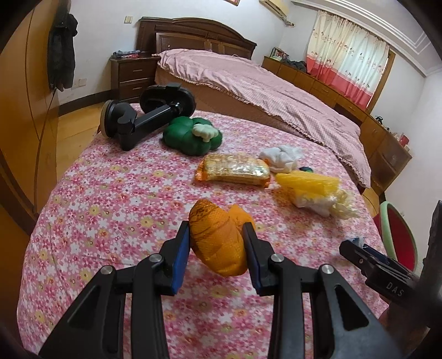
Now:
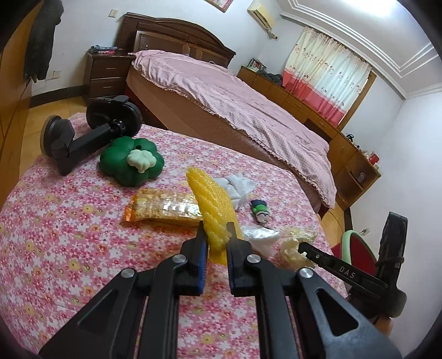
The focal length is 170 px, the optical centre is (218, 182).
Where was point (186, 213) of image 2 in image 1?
[251, 171]
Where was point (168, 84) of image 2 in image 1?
[199, 79]
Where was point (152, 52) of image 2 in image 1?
[176, 51]
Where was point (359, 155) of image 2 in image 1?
[390, 137]
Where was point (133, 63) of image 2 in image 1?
[159, 63]
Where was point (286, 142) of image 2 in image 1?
[320, 124]
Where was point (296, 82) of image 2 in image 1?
[320, 67]
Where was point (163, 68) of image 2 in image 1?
[190, 65]
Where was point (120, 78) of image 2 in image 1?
[148, 78]
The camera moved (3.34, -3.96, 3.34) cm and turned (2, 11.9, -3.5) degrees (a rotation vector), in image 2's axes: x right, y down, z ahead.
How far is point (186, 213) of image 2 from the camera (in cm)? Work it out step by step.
Same point in image 1: (251, 171)
Lens distortion: small
Without the rotation = (251, 171) rotated by (-2, -11.9, 3.5) degrees = (216, 178)
Shift in y = 178 - 213 = -35 px
Pixels from centre = 178 - 182 = -4 px
Depth = (focal length * move down - pixels from centre * move ahead) / shift = (170 * (-3.96) - (-4) * 3.34) / (-35) = (-673.2 - (-13.36)) / (-35) = -659.84 / (-35) = 18.9 cm
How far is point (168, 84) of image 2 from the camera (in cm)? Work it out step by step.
Same point in image 1: (199, 79)
Lens distortion: too large to triangulate
Estimated depth ~ 100.8 cm
